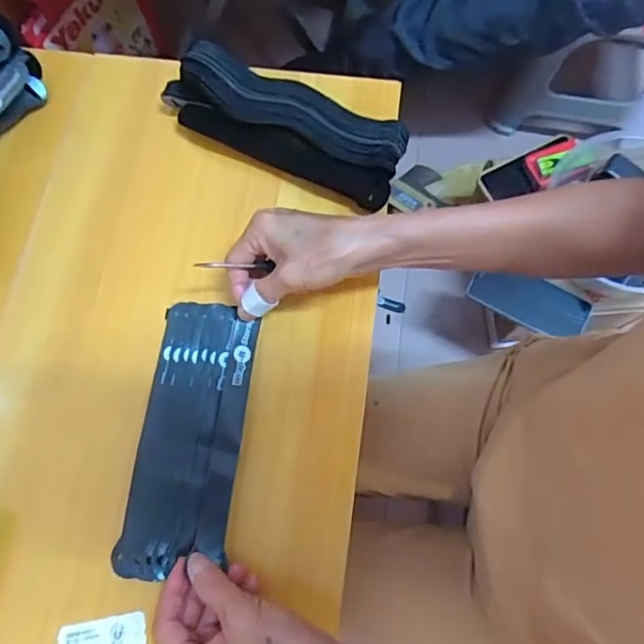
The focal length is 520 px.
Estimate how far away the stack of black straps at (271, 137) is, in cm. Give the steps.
Edge pixels: (167, 83), (390, 185)
Physical span ≈ 20.6 cm
Span in the image = √((390 - 167)² + (185 - 83)²) = 245 px
Depth = focal length · physical span / span in the image = 520 · 20.6 / 245 = 43.7 cm
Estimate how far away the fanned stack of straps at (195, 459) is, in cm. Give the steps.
Edge pixels: (204, 303), (164, 581)
Physical span ≈ 20.8 cm
Span in the image = √((204 - 164)² + (581 - 303)²) = 281 px
Depth = focal length · physical span / span in the image = 520 · 20.8 / 281 = 38.5 cm
